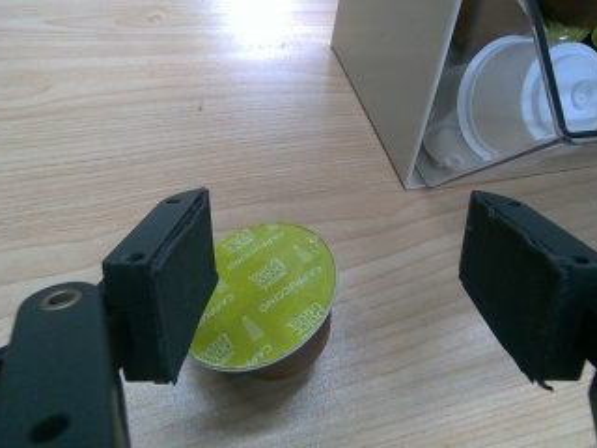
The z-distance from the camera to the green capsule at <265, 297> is 11 cm.
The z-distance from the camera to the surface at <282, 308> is 11 cm.
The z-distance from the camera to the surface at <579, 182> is 22 cm.
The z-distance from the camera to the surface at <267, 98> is 23 cm.
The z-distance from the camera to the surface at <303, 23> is 28 cm.
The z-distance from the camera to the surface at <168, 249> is 8 cm.
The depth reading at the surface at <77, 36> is 24 cm.
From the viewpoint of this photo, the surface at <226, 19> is 27 cm away.
